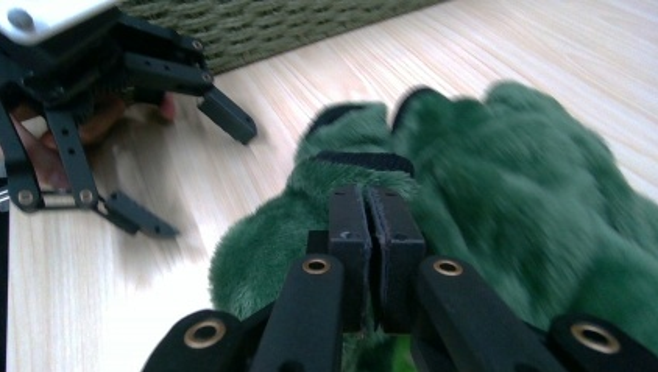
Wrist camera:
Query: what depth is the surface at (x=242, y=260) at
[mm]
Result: The surface at (x=242, y=260) lies at roughly 128 millimeters from the camera.
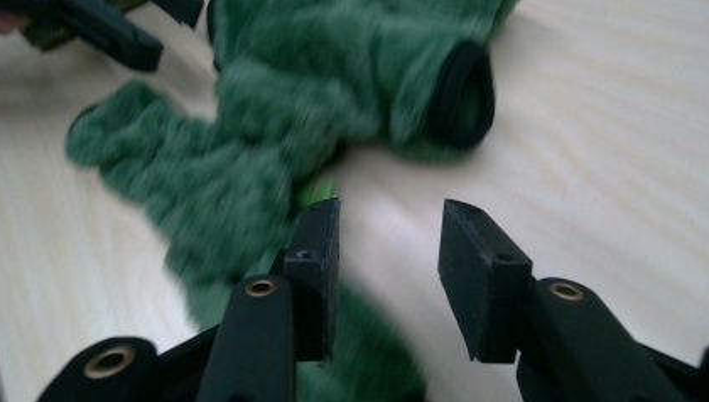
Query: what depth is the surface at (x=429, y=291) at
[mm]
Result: The surface at (x=429, y=291) lies at roughly 150 millimeters from the camera.
